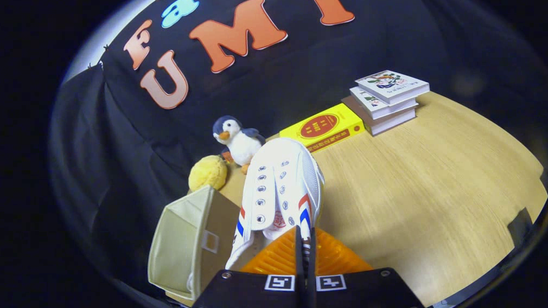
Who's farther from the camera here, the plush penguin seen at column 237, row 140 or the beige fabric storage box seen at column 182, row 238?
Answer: the plush penguin
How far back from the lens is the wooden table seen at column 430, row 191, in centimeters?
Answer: about 22.2 cm
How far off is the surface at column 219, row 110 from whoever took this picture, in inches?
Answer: about 32.3 in
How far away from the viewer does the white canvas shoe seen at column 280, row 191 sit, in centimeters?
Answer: about 16.5 cm
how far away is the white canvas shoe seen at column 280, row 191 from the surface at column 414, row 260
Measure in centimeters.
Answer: about 23.9 cm
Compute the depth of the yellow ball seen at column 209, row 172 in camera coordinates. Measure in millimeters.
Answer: about 606 mm
